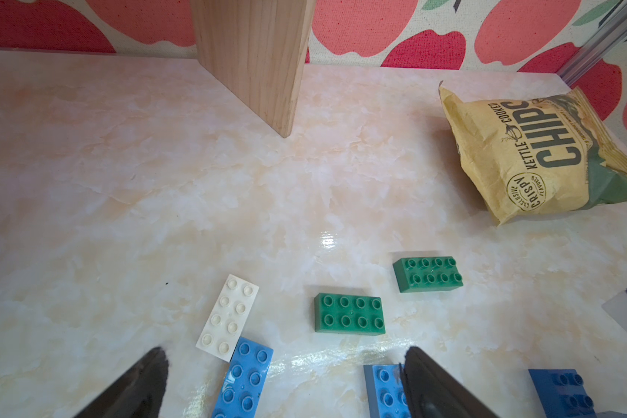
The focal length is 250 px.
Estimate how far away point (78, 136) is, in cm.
31.2
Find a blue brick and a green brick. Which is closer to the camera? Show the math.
Blue brick: at (238, 400), depth ≈ 19.5 cm
Green brick: at (344, 313), depth ≈ 23.7 cm
Depths: 19.5 < 23.7
Closer to the camera: blue brick
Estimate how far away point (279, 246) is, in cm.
28.0
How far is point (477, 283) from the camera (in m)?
0.292
